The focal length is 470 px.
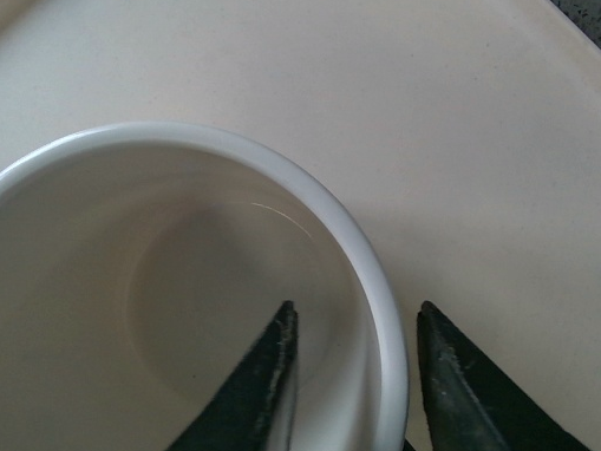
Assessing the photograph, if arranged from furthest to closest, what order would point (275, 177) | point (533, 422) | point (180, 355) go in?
point (180, 355) > point (275, 177) > point (533, 422)

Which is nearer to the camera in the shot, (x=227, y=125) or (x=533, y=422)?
(x=533, y=422)

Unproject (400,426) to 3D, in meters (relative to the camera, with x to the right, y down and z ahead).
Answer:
(0.018, 0.035, 0.082)

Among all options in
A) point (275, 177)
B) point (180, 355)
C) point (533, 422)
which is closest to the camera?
point (533, 422)

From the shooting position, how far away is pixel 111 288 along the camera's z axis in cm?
15.8

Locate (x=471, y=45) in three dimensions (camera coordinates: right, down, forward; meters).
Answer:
(0.066, -0.069, 0.176)

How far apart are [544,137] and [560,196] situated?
0.91 inches

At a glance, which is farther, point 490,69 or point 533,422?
point 490,69

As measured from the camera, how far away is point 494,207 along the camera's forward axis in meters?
0.17

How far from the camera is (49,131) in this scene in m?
0.18

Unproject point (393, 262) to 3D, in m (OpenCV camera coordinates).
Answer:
(0.035, 0.014, 0.173)

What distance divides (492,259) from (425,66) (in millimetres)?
77

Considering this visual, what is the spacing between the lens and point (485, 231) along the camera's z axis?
0.564 feet

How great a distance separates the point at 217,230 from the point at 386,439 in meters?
0.11

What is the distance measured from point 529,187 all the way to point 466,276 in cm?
4.1

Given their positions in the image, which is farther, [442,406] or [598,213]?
[598,213]

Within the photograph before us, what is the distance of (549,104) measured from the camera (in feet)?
0.57

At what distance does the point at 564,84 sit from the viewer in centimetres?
17.3

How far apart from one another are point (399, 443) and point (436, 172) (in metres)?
0.11

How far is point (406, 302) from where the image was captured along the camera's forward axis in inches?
6.76

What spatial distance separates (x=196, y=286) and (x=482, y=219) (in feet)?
0.35

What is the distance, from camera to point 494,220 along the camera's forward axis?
172 mm

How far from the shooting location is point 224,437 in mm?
64
